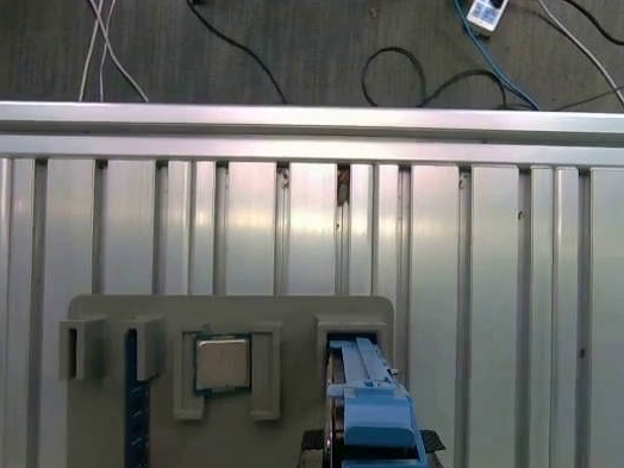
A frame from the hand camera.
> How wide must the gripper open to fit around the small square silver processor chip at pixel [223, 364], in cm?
3.2cm.
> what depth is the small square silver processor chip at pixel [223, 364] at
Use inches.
11.4in.
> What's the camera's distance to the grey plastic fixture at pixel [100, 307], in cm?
29.9cm.
